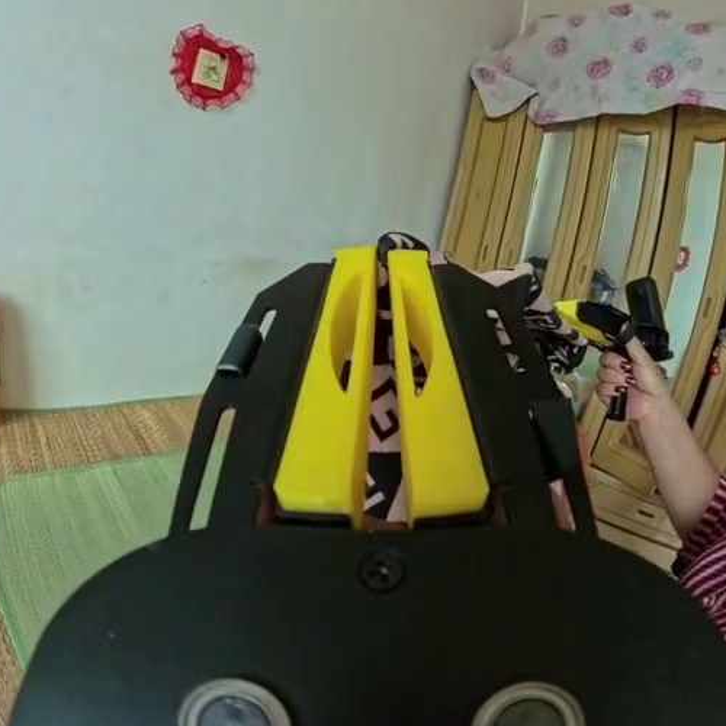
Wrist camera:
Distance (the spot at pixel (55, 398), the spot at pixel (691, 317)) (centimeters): 264.7
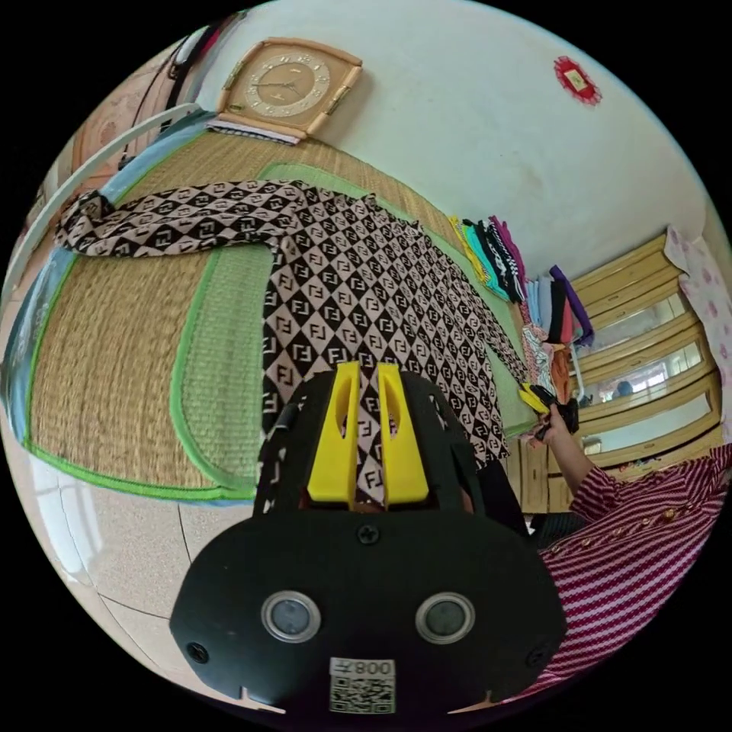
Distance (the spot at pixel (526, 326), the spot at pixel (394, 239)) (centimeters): 95.4
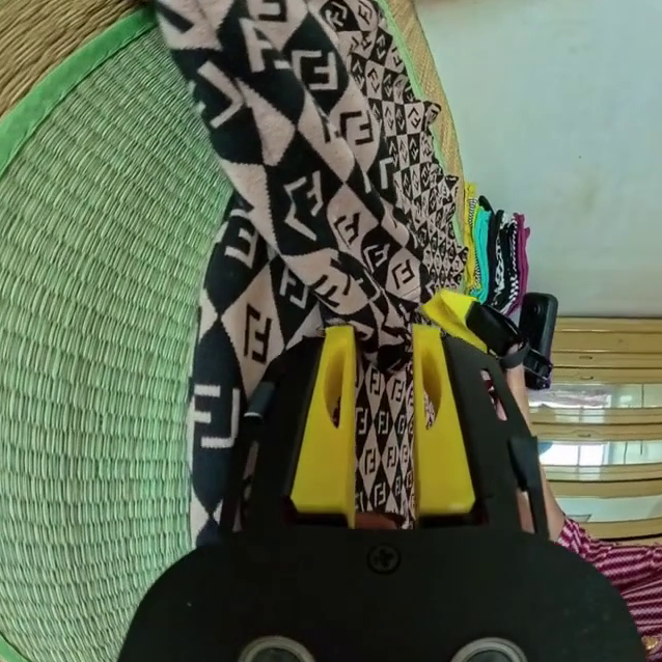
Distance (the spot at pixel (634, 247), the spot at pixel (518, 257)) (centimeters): 81.1
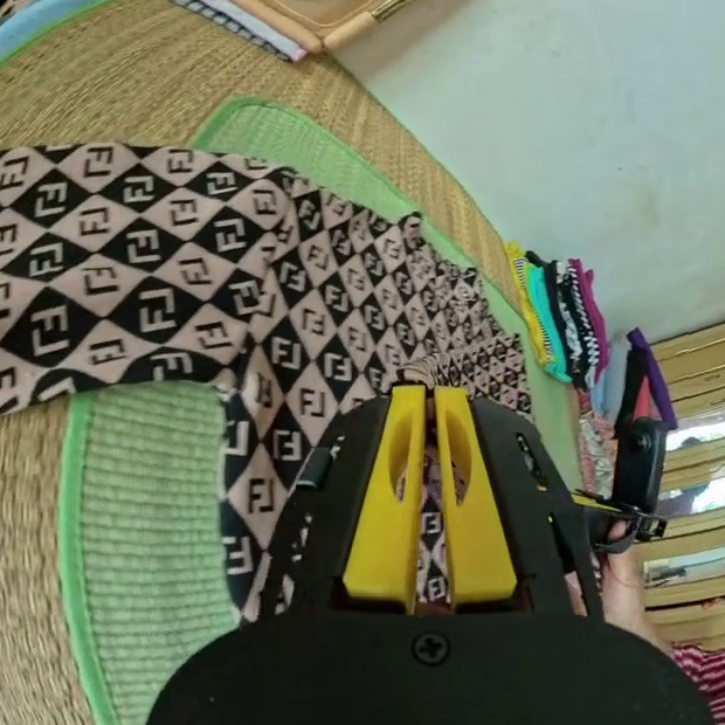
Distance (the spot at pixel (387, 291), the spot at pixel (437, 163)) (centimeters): 52.5
